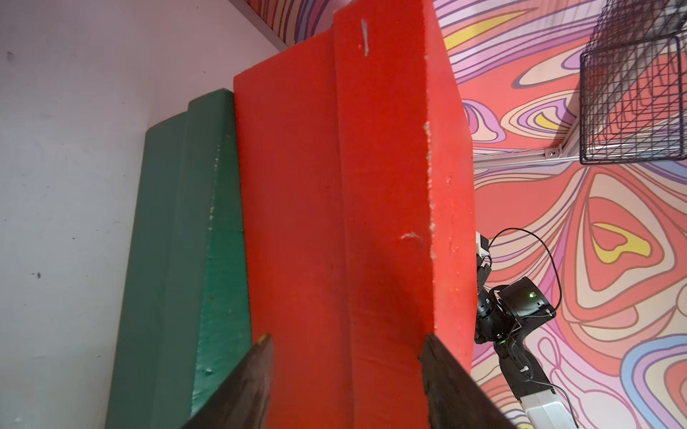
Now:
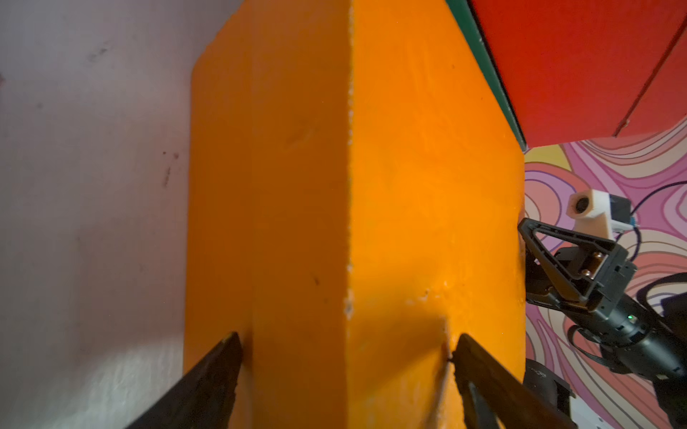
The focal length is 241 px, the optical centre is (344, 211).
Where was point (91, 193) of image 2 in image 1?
out of view
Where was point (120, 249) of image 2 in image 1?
out of view
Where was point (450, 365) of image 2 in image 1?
moved
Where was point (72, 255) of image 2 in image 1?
out of view
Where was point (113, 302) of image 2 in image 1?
out of view
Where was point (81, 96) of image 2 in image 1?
out of view
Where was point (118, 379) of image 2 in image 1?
out of view
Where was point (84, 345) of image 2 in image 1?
out of view
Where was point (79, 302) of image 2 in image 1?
out of view
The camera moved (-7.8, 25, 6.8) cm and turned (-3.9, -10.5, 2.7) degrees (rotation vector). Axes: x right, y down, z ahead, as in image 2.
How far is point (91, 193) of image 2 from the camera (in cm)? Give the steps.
Same point in image 1: out of view, so can't triangulate
Depth by eye ~ 10.1 cm
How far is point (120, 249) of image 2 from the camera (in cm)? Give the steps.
Same point in image 1: out of view, so can't triangulate
Depth by eye ~ 10.8 cm
